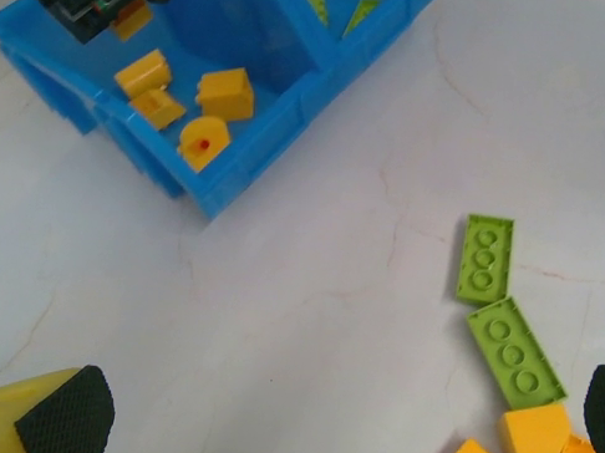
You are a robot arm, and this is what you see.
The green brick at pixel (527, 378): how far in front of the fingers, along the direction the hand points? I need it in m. 0.142 m ahead.
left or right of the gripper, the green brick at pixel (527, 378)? Right.
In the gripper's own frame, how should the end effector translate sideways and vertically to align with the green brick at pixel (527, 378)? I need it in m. Shift 0.106 m to the right and 0.137 m down.
